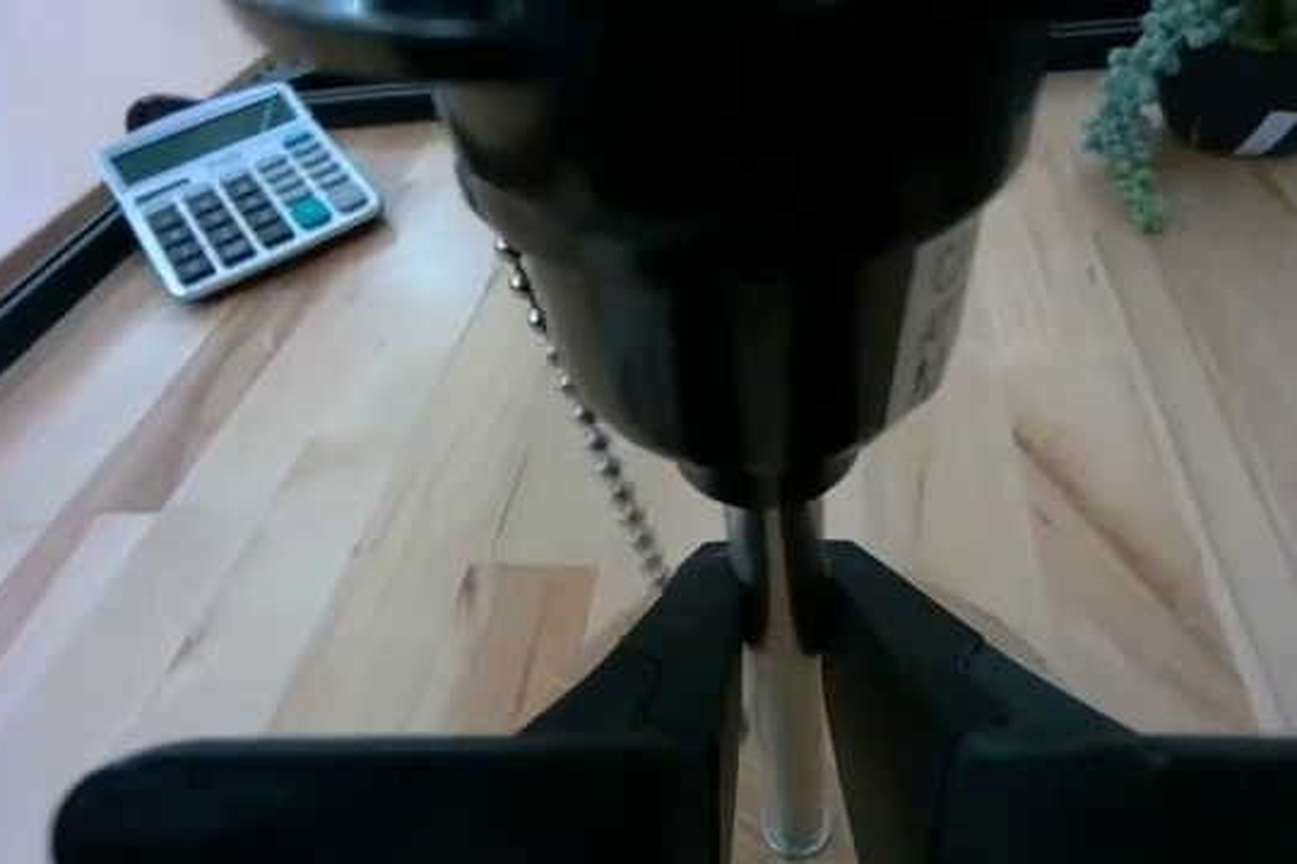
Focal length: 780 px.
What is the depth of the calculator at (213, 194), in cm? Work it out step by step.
Real size ≈ 12.1 cm
Endpoints: (135, 234), (329, 137)
Size in the image = √((329 − 135)² + (234 − 137)²) = 217 px
Depth = focal length × real size ÷ size in the image = 780 × 12.1 ÷ 217 = 43.5 cm
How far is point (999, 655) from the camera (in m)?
0.072
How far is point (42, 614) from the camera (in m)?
0.279
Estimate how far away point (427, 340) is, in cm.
36.1
